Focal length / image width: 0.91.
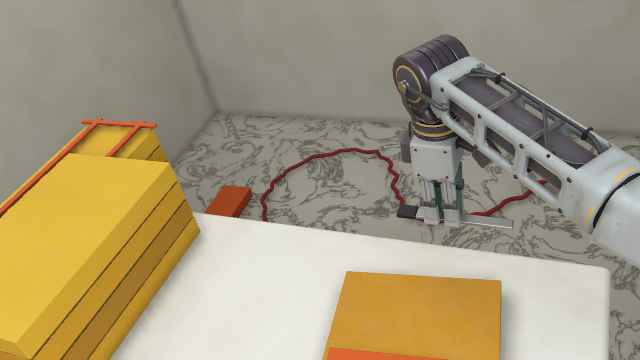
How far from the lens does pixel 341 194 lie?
254.7 centimetres

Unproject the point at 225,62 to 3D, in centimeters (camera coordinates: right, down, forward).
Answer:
(-49.1, -61.0, 302.9)

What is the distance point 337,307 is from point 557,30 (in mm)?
1705

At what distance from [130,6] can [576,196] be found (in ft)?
8.07

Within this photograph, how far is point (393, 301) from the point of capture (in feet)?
3.60

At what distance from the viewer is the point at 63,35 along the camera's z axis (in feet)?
7.51

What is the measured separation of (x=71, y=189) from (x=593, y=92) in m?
2.06

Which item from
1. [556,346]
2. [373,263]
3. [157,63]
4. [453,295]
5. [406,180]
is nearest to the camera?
[556,346]

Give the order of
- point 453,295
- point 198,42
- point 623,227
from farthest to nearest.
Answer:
1. point 198,42
2. point 453,295
3. point 623,227

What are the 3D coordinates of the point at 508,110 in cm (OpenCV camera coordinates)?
(20.1, -7.4, 62.2)

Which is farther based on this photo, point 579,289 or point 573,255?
point 573,255

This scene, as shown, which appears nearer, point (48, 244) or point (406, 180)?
point (48, 244)

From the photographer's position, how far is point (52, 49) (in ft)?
7.37

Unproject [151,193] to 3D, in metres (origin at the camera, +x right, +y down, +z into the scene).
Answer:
(-0.359, 0.029, 1.242)

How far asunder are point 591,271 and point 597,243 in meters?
0.63

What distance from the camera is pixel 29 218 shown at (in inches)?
48.40

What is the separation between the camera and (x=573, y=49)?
232.4 centimetres

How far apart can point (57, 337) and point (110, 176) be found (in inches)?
15.03

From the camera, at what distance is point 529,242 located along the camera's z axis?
2132 mm

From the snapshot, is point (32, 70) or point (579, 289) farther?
point (32, 70)

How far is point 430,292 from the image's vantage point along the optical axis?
109.8 centimetres

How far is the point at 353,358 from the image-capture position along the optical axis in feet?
3.33

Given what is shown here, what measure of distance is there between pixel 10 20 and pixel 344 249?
1573mm
